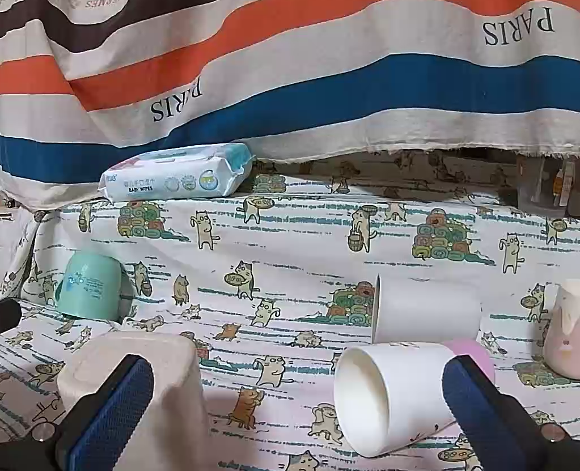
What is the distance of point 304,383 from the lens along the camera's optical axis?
0.289 m

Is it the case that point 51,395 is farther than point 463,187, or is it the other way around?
point 463,187

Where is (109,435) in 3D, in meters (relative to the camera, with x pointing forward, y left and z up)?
(0.072, 0.048, -0.052)

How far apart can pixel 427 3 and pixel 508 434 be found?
0.429 m

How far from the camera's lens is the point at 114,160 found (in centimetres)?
52.2

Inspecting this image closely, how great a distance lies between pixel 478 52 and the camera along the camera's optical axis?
0.357 m

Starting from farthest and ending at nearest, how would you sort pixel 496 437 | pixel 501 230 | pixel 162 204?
pixel 162 204 > pixel 501 230 > pixel 496 437

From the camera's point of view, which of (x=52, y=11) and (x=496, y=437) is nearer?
(x=496, y=437)

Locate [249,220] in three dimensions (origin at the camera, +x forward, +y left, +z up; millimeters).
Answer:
(428, 49, 18)

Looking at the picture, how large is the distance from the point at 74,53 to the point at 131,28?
0.140 meters

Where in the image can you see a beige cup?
(152, 419)

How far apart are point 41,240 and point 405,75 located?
575 millimetres

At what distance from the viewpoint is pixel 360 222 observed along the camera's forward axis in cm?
40.9

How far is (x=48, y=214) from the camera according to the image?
0.466m

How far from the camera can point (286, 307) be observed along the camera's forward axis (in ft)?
1.473

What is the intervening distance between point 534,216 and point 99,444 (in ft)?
1.582

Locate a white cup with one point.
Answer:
(390, 401)

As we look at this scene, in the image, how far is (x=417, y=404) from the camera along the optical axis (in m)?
0.183

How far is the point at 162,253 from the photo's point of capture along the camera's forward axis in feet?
1.514
